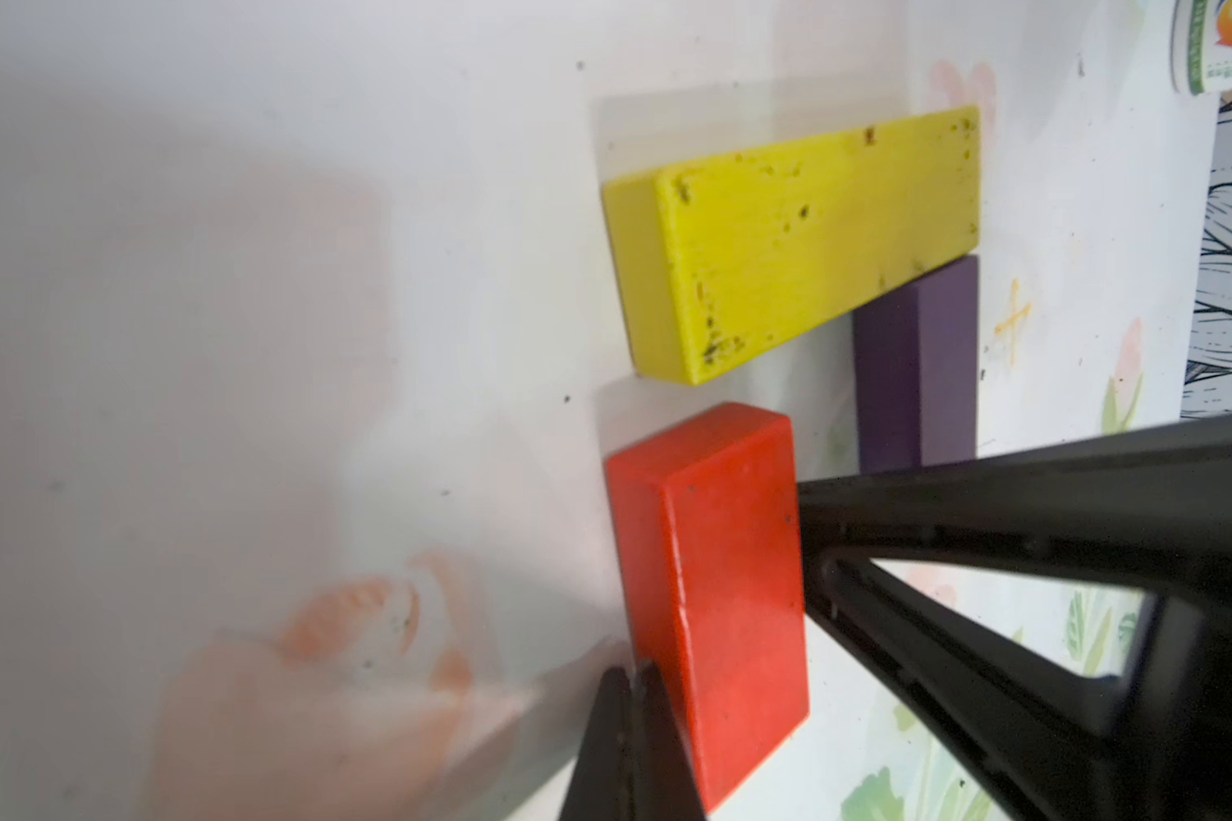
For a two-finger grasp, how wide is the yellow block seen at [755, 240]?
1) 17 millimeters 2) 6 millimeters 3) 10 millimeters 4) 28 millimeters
4
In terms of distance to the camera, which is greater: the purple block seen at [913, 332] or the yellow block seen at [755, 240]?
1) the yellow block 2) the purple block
2
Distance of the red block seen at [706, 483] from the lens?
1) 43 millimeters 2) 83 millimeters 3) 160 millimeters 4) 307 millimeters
2
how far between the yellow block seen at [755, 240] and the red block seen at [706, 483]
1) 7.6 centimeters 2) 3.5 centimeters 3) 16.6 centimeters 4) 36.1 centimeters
2
